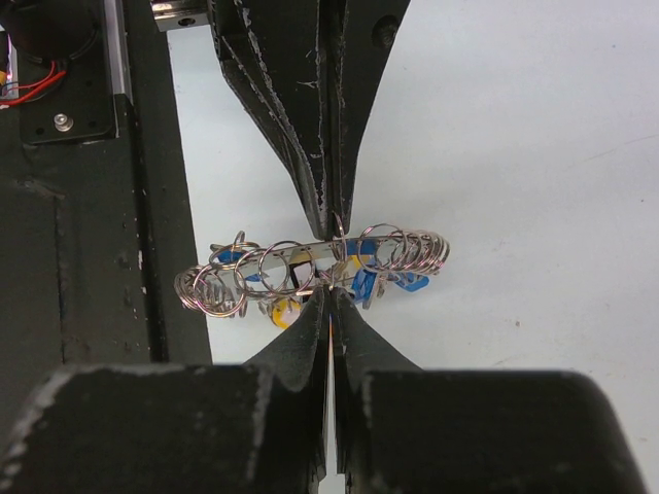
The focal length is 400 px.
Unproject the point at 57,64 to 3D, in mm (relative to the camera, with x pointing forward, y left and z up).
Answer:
(336, 234, 156)

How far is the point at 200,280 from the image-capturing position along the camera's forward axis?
0.19 meters

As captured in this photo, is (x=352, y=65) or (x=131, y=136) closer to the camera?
(x=352, y=65)

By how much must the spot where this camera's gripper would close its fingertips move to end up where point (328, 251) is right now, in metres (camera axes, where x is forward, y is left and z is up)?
(0.034, 0.001, 0.016)

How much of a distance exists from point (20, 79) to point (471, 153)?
15.51 inches

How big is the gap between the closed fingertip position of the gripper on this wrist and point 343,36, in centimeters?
8.5

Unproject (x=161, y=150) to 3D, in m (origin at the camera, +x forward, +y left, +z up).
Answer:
(0.342, 0.148, 0.085)

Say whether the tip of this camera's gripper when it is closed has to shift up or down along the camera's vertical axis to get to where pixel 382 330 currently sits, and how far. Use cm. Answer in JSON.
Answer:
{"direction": "down", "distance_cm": 4.8}

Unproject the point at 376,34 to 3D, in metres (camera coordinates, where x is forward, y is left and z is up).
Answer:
(0.116, -0.012, 0.063)

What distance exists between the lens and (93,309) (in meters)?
0.30

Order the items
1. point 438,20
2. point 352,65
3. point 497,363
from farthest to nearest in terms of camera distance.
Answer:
point 438,20 > point 497,363 > point 352,65

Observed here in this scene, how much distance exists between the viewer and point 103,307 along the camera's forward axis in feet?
0.98

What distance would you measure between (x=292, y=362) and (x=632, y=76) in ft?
1.65

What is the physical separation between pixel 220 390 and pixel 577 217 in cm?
40.7

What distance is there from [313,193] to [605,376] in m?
0.32

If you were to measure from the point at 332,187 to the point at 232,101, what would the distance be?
0.821ft

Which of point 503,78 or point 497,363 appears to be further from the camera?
point 503,78

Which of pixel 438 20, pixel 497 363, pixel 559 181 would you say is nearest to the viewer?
pixel 497 363

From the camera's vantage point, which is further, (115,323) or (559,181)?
(559,181)

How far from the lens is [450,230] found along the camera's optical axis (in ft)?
1.15

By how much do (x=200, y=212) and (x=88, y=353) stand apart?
0.13m

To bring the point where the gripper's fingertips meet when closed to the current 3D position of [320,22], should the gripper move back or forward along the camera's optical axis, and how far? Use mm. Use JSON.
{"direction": "back", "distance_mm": 35}

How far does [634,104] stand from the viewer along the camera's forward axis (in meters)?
0.40

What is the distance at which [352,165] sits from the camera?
146mm

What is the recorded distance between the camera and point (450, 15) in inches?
16.08

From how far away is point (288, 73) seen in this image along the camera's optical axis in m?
0.12

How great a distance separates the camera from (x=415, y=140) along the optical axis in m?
0.37
